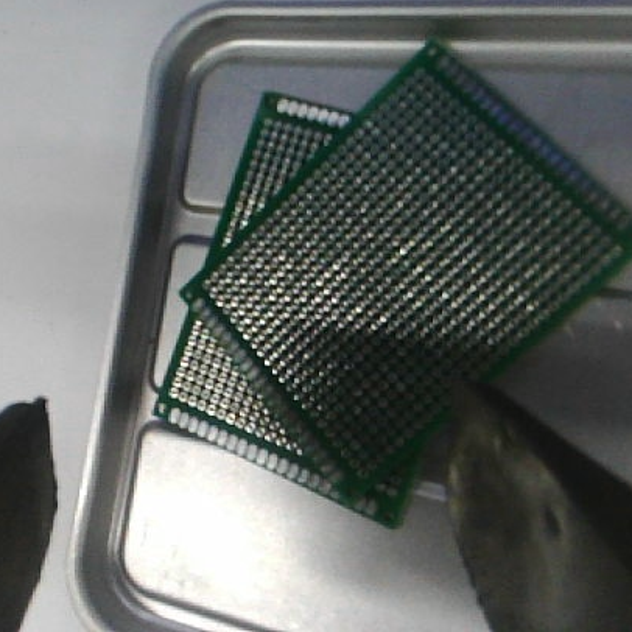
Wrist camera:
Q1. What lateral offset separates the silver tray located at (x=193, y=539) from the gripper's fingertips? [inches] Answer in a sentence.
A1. In the left-right direction, the silver tray located at (x=193, y=539) is displaced from the claw by 0.5 in left.

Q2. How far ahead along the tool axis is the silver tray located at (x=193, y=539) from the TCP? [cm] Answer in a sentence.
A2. Counting only the direction the gripper points, the silver tray located at (x=193, y=539) is ahead of the jaw tips by 3.8 cm.

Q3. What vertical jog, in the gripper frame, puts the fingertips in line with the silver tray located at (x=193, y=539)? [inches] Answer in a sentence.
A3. In gripper coordinates, the vertical correction needed to align with the silver tray located at (x=193, y=539) is 2.0 in down.

